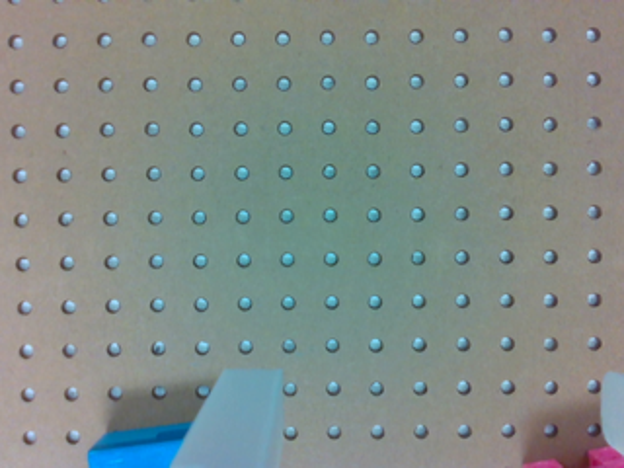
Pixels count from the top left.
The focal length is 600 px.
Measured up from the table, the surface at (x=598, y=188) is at 0mm.
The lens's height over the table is 347mm.
